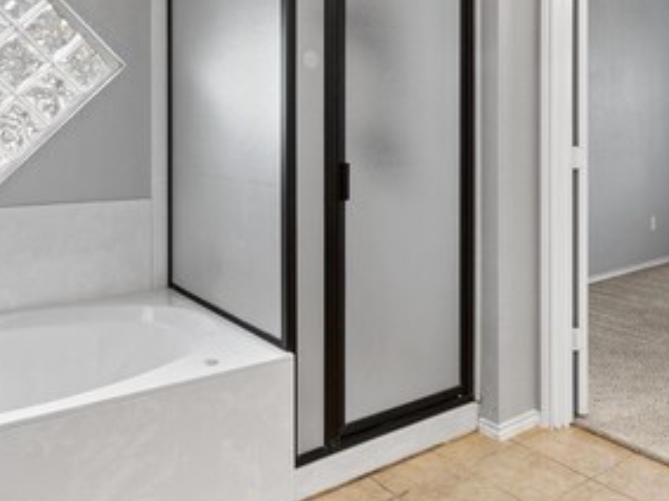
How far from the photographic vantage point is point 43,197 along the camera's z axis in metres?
2.63

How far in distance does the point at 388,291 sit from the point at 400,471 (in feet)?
2.06

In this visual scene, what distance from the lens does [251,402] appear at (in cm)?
209

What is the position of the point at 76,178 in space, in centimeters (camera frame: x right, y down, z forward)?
(-108, -31, 269)

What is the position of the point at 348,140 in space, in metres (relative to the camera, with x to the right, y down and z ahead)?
(0.05, -0.39, 2.25)

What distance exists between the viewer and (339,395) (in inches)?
92.2

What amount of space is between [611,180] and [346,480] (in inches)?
147

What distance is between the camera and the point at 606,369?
11.0 ft

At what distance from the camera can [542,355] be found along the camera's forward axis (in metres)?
2.73

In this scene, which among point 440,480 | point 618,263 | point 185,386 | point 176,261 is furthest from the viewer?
point 618,263

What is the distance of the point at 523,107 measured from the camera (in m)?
2.54

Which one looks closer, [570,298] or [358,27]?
[358,27]

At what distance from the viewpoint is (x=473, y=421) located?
107 inches

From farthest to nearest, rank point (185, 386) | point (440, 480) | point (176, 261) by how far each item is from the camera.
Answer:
point (176, 261), point (440, 480), point (185, 386)

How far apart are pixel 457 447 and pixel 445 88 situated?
137 cm

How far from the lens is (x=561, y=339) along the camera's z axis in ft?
8.88

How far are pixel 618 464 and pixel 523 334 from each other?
1.77ft

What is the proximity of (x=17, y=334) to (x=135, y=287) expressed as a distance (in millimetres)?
545

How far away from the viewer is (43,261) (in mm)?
2662

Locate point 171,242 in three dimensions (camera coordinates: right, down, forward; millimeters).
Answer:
(-733, -53, 2937)

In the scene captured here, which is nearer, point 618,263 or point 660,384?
point 660,384

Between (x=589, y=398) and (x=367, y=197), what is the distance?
146 cm

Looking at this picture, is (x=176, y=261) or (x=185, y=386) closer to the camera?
(x=185, y=386)
